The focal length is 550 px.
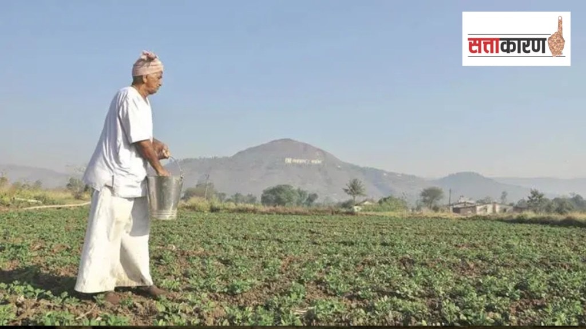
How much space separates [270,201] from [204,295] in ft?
201

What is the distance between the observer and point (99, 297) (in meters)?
4.75

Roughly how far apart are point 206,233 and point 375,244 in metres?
3.76

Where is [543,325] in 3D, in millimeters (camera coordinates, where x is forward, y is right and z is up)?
(4441, 2012, -1299)

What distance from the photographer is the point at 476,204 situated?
199 feet

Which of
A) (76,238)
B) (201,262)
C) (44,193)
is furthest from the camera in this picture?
(44,193)

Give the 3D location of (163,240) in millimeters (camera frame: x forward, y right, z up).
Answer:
(10250, -2404, -1417)

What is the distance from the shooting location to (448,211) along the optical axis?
40.6m

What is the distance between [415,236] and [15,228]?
30.4 feet

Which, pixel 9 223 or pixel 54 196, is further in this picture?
pixel 54 196

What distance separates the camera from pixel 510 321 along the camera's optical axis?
4656 millimetres

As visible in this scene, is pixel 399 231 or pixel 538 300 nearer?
pixel 538 300

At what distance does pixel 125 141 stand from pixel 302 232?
1000 centimetres

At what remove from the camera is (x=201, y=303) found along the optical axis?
4.80 m

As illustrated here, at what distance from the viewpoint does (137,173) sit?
483cm

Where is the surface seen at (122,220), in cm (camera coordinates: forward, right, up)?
(480, -148, -49)

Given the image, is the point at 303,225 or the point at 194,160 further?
the point at 194,160

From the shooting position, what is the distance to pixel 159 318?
4.43 meters

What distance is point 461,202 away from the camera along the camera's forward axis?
221 ft

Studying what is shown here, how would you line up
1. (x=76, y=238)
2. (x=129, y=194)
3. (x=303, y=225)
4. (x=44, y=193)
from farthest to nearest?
(x=44, y=193) → (x=303, y=225) → (x=76, y=238) → (x=129, y=194)

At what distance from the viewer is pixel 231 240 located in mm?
10938

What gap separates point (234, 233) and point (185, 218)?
729 cm

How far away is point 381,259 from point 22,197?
903 inches
